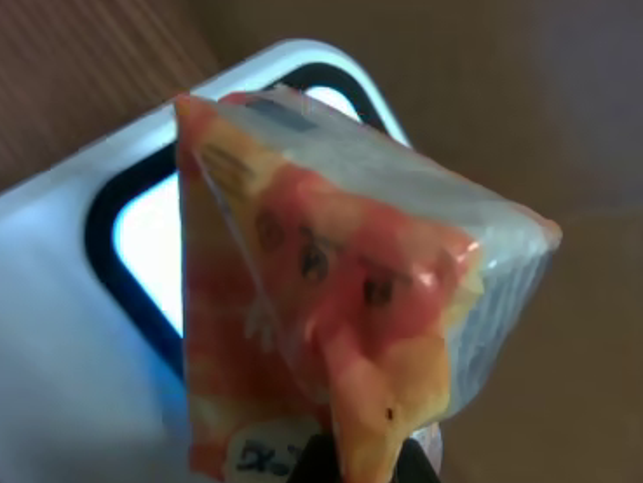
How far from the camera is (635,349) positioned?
8.26 inches

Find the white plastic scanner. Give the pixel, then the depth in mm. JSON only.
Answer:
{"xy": [20, 367], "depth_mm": 120}

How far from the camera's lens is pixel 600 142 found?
0.610 feet

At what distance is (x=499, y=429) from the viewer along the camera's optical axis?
0.266m

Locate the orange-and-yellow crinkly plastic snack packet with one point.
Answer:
(349, 325)

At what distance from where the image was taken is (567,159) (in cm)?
19.5

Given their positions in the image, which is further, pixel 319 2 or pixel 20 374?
pixel 319 2

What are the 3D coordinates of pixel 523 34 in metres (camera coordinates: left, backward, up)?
(-0.068, -0.186, 0.070)

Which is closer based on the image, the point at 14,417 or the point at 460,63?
the point at 14,417

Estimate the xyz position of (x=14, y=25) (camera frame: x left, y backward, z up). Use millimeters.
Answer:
(96, -191, 68)

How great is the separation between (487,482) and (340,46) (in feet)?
0.740

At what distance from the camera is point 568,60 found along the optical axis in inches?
7.12

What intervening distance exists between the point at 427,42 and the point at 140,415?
0.158 meters

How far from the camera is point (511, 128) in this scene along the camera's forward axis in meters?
0.202

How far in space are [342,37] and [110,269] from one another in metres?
0.144

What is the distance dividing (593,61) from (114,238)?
0.153 m

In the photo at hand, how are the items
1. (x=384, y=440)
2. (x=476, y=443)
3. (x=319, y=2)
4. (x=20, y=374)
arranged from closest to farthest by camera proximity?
(x=384, y=440) < (x=20, y=374) < (x=319, y=2) < (x=476, y=443)

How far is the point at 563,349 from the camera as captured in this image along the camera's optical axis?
227 millimetres

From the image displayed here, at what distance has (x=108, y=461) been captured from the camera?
126mm
